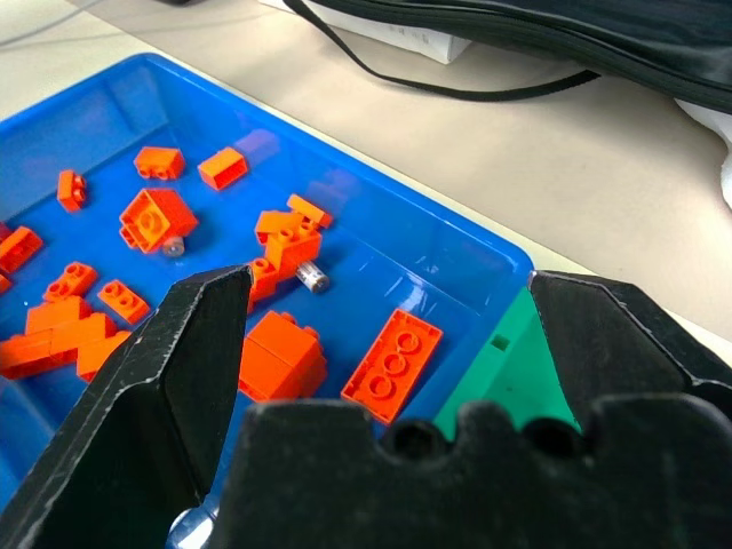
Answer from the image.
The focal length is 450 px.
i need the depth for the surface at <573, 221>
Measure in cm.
30.4cm
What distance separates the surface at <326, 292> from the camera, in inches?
10.3in
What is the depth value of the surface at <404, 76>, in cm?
39.8cm
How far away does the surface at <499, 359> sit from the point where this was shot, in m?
0.170m
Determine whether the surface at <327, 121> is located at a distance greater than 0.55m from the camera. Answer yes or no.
no
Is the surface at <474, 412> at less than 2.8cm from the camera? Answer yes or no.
no
